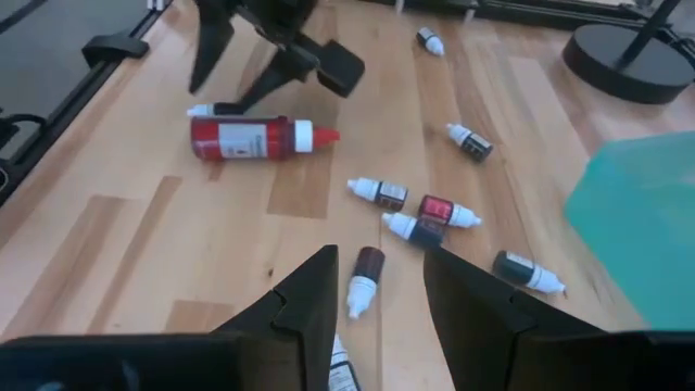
Estimate how far point (538, 123) lies from point (342, 270) in the physical scene. In centimeters, please. Roughly is fine. 29 centimetres.
Determine whether point (553, 207) or point (621, 249) is closer to the camera. Point (621, 249).
How much distance separates the camera from point (342, 270)? In centimeters, please. Roughly is fine. 25 centimetres.
Of point (484, 311) and point (516, 178), which one is farther from the camera? Point (516, 178).
What's the z-distance of point (87, 48) from the camera? In centimeters, please. Roughly is fine. 37 centimetres.
How far is point (538, 123) from where the picture was taken? In centimeters, please. Roughly is fine. 39 centimetres.
